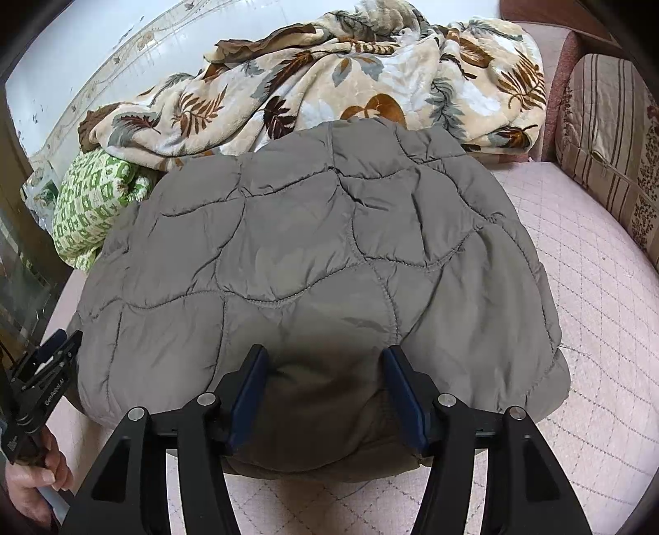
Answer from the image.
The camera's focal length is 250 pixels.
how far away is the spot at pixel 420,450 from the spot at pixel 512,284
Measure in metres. 0.102
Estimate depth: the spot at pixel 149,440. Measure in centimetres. 5.2
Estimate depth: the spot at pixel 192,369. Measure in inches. 4.7
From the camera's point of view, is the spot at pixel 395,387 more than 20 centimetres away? No.
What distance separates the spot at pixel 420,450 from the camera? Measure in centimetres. 6.1
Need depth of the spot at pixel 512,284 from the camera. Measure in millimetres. 111
